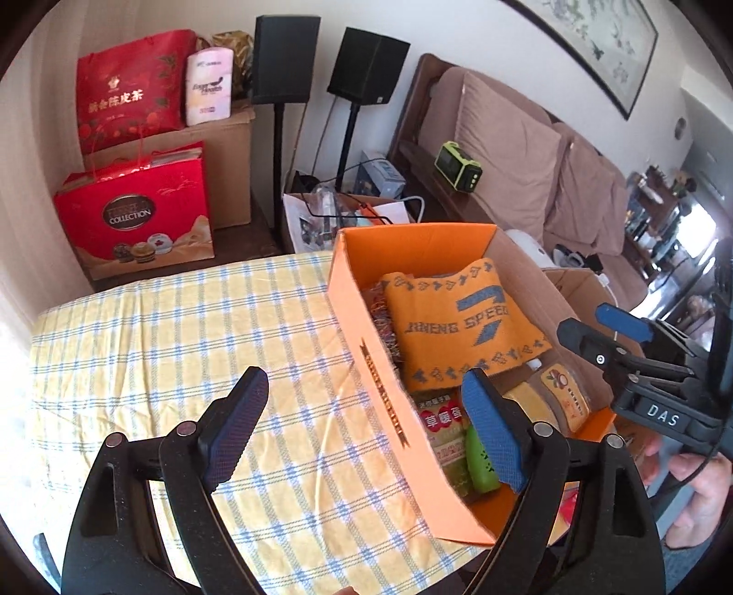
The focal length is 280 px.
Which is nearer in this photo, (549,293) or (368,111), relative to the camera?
(549,293)

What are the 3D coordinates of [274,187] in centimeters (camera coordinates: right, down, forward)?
(-27.1, -32.6, 78.3)

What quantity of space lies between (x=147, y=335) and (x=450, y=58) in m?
1.136

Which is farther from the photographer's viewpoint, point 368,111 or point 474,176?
point 368,111

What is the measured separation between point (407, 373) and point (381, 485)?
0.350 ft

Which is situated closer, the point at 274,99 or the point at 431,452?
the point at 431,452

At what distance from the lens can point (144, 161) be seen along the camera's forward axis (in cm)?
34.1

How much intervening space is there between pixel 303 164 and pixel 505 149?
685mm

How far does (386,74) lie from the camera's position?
23.72 inches

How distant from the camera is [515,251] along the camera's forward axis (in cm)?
35.0

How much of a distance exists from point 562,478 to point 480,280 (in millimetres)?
258

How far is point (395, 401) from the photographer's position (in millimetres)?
196

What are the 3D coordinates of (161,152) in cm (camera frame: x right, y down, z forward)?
(-37.3, -26.3, 37.1)

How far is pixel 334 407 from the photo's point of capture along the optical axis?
0.248 meters

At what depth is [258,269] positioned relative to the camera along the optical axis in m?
0.330

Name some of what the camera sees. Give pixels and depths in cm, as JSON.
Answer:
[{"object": "orange knitted cloth", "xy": [458, 325], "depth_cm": 27.5}, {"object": "orange cardboard box", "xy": [390, 380], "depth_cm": 19.4}, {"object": "yellow checked cloth", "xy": [161, 367], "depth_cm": 22.4}]

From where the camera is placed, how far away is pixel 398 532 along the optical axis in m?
0.179

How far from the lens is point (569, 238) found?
3.634 feet
